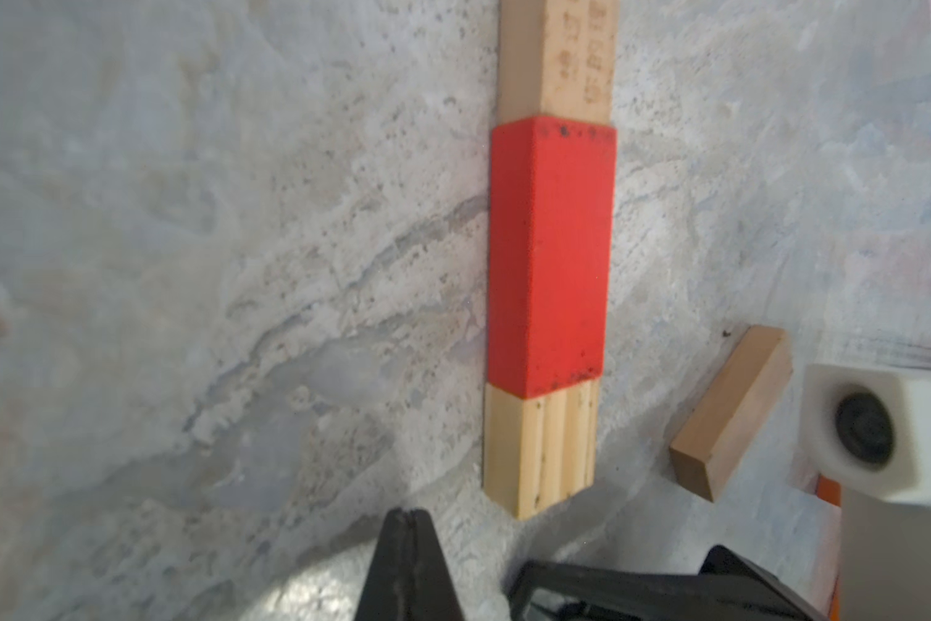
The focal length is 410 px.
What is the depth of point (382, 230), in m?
0.087
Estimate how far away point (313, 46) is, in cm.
7.5
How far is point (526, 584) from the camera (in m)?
0.120
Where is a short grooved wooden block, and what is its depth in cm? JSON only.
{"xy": [538, 452], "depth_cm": 10.0}
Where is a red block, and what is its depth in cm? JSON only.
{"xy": [549, 252], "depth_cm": 9.2}
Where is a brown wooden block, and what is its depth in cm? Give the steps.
Position in the image: (731, 419)
Endpoints: (684, 487), (781, 328)
Size in the image = sqrt((781 - 684)^2 + (487 - 328)^2) = 186 px
Real size ≈ 7.7 cm
Distance = focal length * real size / size in the image = 410 * 7.7 / 186 = 17.0 cm
